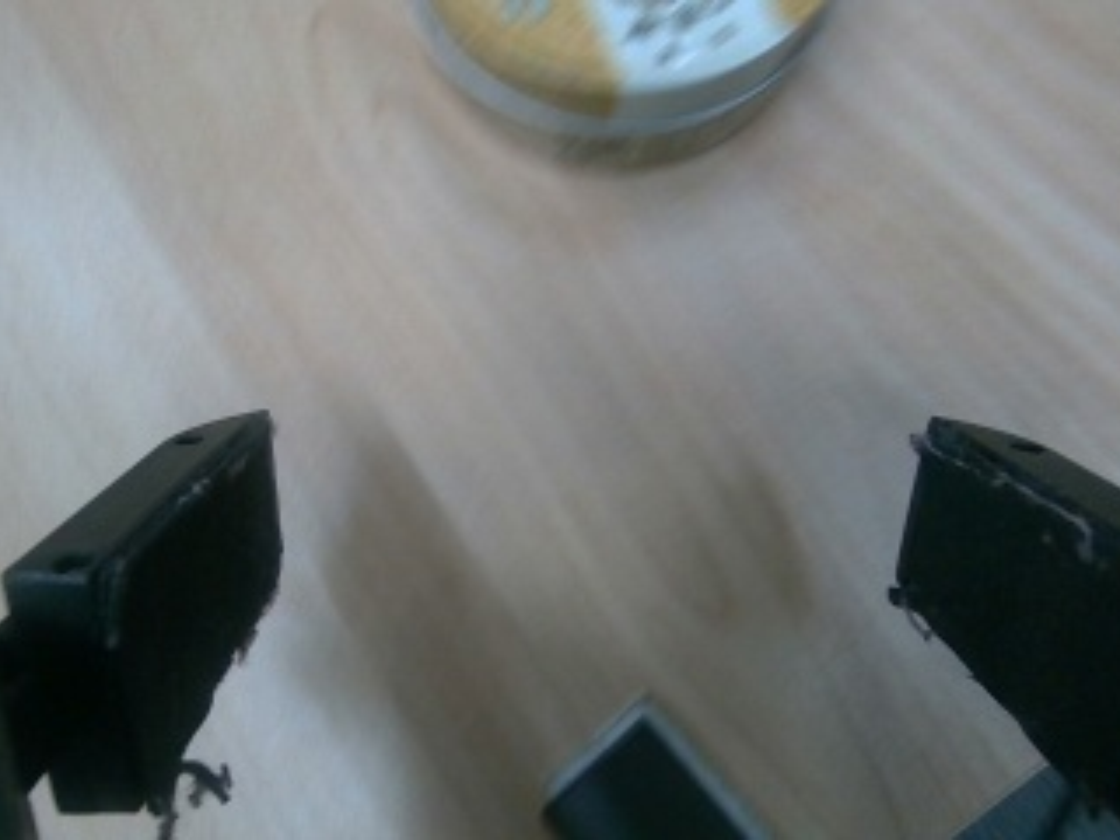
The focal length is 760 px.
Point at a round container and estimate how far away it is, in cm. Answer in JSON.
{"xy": [621, 61], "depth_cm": 10.8}
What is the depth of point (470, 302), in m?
0.126
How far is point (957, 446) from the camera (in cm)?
8.3
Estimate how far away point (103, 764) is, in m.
0.064
